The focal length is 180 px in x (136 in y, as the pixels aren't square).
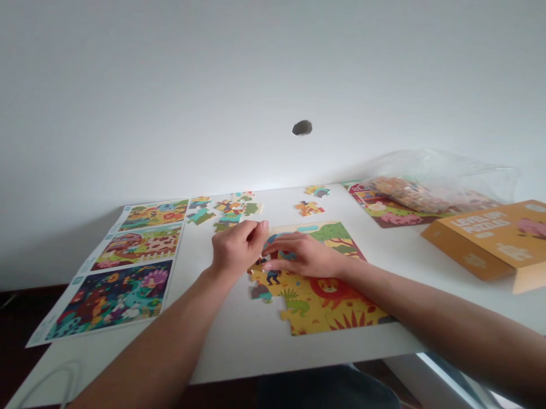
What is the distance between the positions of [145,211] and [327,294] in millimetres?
497

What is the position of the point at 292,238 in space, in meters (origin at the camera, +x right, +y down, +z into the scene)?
(0.031, 0.070, 0.278)

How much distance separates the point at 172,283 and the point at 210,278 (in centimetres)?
11.7

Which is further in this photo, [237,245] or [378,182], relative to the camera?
[378,182]

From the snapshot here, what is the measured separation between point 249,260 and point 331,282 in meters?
0.143

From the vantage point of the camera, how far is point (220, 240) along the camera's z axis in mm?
236

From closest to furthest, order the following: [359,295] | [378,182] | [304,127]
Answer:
[359,295]
[304,127]
[378,182]

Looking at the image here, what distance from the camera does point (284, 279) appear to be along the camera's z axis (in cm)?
29.9

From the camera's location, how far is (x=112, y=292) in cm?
30.4

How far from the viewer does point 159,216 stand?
1.501 feet

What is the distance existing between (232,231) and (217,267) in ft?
0.238

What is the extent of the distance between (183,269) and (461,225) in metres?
0.495

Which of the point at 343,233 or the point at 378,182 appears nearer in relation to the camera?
the point at 343,233

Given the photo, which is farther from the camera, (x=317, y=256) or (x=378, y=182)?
(x=378, y=182)

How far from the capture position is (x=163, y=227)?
1.389 feet

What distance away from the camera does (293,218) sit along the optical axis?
41.7 cm

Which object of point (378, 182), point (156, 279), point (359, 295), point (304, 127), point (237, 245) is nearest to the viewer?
point (237, 245)

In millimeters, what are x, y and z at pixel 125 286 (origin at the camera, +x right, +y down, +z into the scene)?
(-255, 188, 311)

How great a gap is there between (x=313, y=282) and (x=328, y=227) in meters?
0.151

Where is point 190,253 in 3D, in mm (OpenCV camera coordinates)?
(-164, 127, 355)

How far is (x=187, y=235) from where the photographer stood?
15.59 inches

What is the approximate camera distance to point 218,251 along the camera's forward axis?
24.4cm

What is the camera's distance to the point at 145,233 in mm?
410
